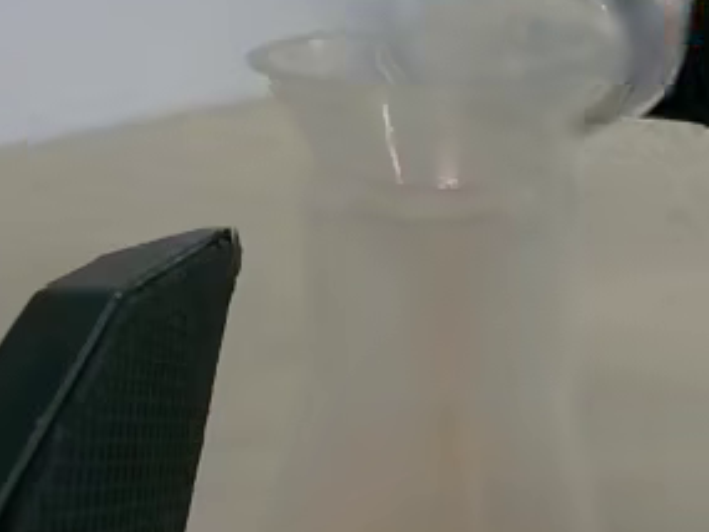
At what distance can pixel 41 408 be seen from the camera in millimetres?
68

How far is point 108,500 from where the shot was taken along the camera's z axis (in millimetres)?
74

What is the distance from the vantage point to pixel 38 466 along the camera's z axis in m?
0.065

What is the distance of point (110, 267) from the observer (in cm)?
8.8

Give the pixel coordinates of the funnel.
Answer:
(364, 103)

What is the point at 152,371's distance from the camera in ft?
0.269

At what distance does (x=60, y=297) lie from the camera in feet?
0.261

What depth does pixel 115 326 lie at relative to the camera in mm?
75

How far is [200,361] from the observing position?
0.313 feet
